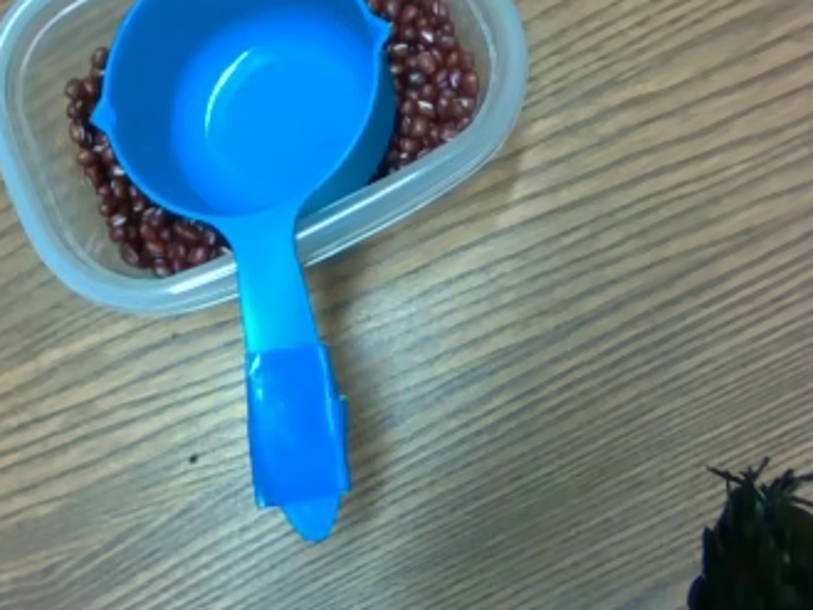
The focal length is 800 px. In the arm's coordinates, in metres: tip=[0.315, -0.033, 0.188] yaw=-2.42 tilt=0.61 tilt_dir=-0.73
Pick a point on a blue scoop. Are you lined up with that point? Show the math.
Blue scoop: pixel (248, 92)
Where the gripper would land if it went straight down: (373, 428)
Offset right in the picture ≈ -0.043 m
Offset up in the picture ≈ 0.115 m
Picture right, in the arm's axes = (cos(yaw), sin(yaw)) = (cos(-2.42), sin(-2.42)) = (-0.751, -0.661)
Picture up, in the arm's axes = (-sin(yaw), cos(yaw)) = (0.661, -0.751)
Move = offset right × picture right + offset up × picture up = -0.043 × (-0.751, -0.661) + 0.115 × (0.661, -0.751) = (0.108, -0.058) m
Target = tip + move = (0.315, -0.033) + (0.108, -0.058) = (0.423, -0.091) m
Distance to move = √(0.108² + (-0.058)²) = 0.123 m
Lined up (within 0.02 m)? 0.123 ≥ 0.02, so no
